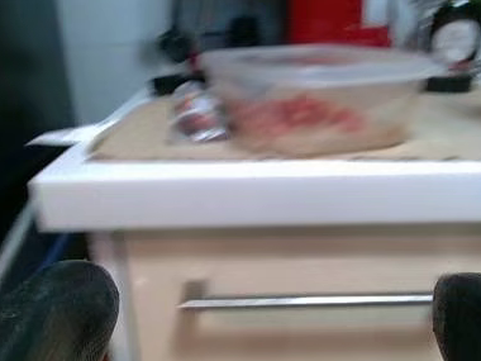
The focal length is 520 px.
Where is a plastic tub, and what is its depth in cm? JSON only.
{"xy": [308, 100], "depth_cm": 32.9}
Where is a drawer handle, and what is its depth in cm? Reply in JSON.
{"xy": [195, 298], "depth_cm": 37.6}
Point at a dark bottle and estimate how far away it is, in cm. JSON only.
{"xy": [460, 19], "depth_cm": 70.8}
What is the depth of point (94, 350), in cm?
9.4
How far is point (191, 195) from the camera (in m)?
0.342
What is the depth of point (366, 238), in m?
0.365
